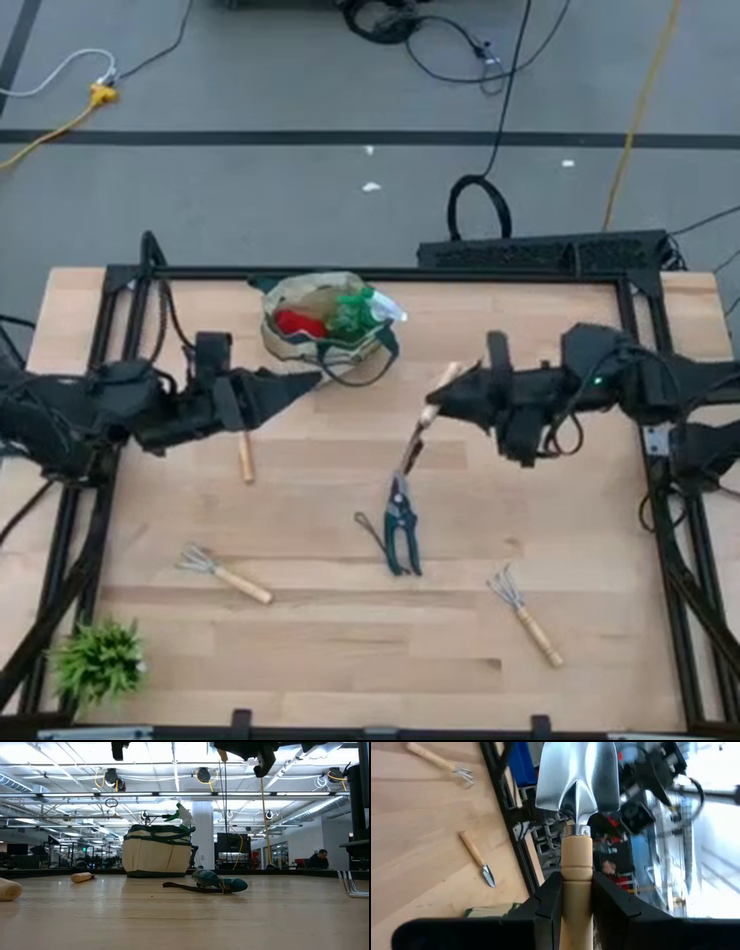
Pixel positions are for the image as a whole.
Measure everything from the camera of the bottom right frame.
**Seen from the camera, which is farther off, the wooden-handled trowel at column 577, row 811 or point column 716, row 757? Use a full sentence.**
Of the wooden-handled trowel at column 577, row 811 and point column 716, row 757, the one with the larger depth is point column 716, row 757.

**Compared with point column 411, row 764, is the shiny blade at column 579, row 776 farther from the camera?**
no

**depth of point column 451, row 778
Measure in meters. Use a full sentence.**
The distance from the camera to point column 451, row 778 is 0.436m.

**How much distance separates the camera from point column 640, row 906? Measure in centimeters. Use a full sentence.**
The range from the camera to point column 640, row 906 is 6.5cm.

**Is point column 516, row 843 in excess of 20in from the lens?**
yes

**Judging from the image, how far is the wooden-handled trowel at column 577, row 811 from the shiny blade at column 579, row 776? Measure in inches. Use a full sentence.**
The distance from the wooden-handled trowel at column 577, row 811 to the shiny blade at column 579, row 776 is 0.7in.

